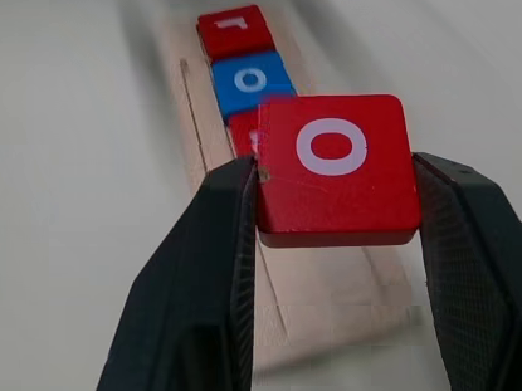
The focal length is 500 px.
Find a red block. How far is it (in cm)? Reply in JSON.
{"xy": [333, 155], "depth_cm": 9.8}
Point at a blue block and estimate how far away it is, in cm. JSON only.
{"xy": [247, 79], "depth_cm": 21.1}
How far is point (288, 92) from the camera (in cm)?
20.7
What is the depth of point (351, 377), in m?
0.148
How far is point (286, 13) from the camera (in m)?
0.259
